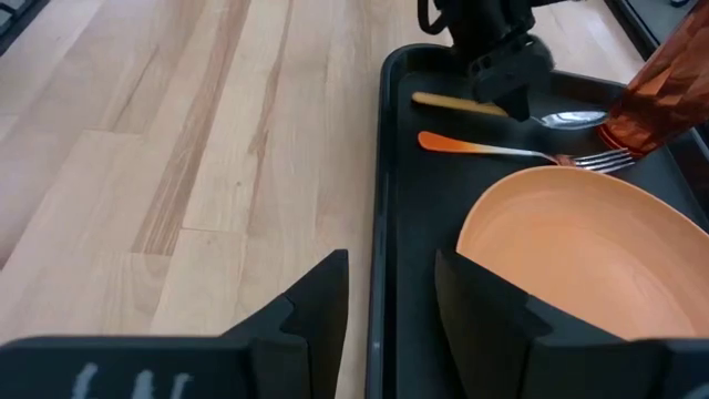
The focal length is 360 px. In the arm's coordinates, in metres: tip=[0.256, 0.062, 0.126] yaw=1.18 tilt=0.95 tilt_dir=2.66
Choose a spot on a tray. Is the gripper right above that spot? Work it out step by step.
Tray: at (432, 183)
Going straight down, the gripper lands at: (347, 353)
Error right in the image: about 0.072 m
Error up in the image: about 0.140 m
Image right, in the arm's axes = (cos(yaw), sin(yaw)) = (cos(1.18), sin(1.18)) = (0.381, 0.925)
Image up, in the arm's axes = (-sin(yaw), cos(yaw)) = (-0.925, 0.381)
Move = error right * image right + error up * image up = 0.072 * (0.381, 0.925) + 0.140 * (-0.925, 0.381) = (-0.102, 0.120) m
Target = tip + move = (0.256, 0.062) + (-0.102, 0.120) = (0.154, 0.182) m
Distance to move = sqrt((-0.102)^2 + 0.120^2) = 0.157 m
Lined up (within 0.02 m)? 0.157 >= 0.02, so no
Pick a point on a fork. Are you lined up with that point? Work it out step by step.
Fork: at (614, 160)
Going straight down, the gripper lands at: (347, 353)
Error right in the image: about 0.275 m
Error up in the image: about 0.196 m
Image right, in the arm's axes = (cos(yaw), sin(yaw)) = (cos(1.18), sin(1.18)) = (0.381, 0.925)
Image up, in the arm's axes = (-sin(yaw), cos(yaw)) = (-0.925, 0.381)
Move = error right * image right + error up * image up = 0.275 * (0.381, 0.925) + 0.196 * (-0.925, 0.381) = (-0.077, 0.329) m
Target = tip + move = (0.256, 0.062) + (-0.077, 0.329) = (0.179, 0.391) m
Distance to move = sqrt((-0.077)^2 + 0.329^2) = 0.338 m
Lined up (within 0.02 m)? 0.338 >= 0.02, so no
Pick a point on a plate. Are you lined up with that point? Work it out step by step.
Plate: at (567, 231)
Going straight down, the gripper lands at: (347, 353)
Error right in the image: about 0.187 m
Error up in the image: about 0.103 m
Image right, in the arm's axes = (cos(yaw), sin(yaw)) = (cos(1.18), sin(1.18)) = (0.381, 0.925)
Image up, in the arm's axes = (-sin(yaw), cos(yaw)) = (-0.925, 0.381)
Move = error right * image right + error up * image up = 0.187 * (0.381, 0.925) + 0.103 * (-0.925, 0.381) = (-0.024, 0.212) m
Target = tip + move = (0.256, 0.062) + (-0.024, 0.212) = (0.232, 0.274) m
Distance to move = sqrt((-0.024)^2 + 0.212^2) = 0.213 m
Lined up (within 0.02 m)? 0.213 >= 0.02, so no
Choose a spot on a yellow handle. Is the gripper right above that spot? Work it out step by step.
Yellow handle: at (434, 100)
Going straight down, the gripper lands at: (347, 353)
Error right in the image: about 0.082 m
Error up in the image: about 0.238 m
Image right, in the arm's axes = (cos(yaw), sin(yaw)) = (cos(1.18), sin(1.18)) = (0.381, 0.925)
Image up, in the arm's axes = (-sin(yaw), cos(yaw)) = (-0.925, 0.381)
Move = error right * image right + error up * image up = 0.082 * (0.381, 0.925) + 0.238 * (-0.925, 0.381) = (-0.189, 0.167) m
Target = tip + move = (0.256, 0.062) + (-0.189, 0.167) = (0.067, 0.229) m
Distance to move = sqrt((-0.189)^2 + 0.167^2) = 0.252 m
Lined up (within 0.02 m)? 0.252 >= 0.02, so no
